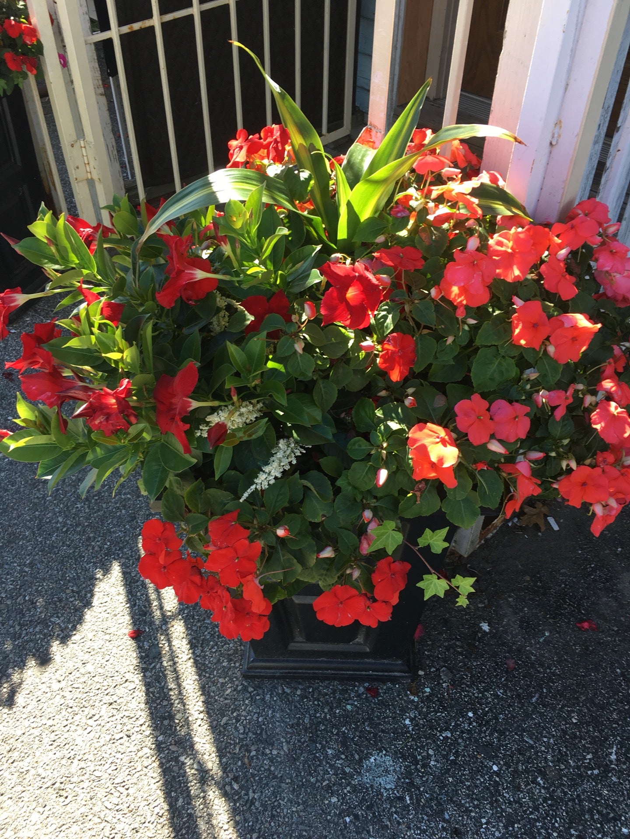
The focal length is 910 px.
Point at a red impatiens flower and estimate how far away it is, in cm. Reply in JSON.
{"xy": [176, 402], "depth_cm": 86.8}
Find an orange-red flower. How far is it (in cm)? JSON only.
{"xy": [349, 295], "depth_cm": 88.6}
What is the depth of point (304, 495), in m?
1.05
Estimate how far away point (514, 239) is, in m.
0.92
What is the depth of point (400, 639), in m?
1.33
